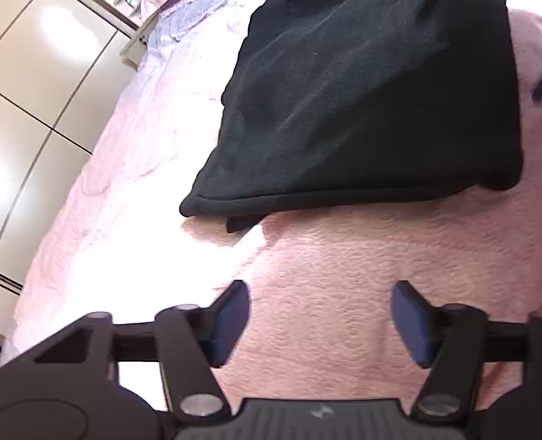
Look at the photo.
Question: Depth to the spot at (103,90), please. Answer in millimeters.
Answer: 2414 mm.

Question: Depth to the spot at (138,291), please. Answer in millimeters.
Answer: 506 mm.

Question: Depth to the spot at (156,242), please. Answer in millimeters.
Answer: 538 mm.

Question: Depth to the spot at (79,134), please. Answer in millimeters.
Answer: 2342 mm.

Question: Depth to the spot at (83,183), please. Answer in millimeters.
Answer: 1290 mm.

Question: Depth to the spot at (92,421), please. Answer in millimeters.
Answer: 57 mm.

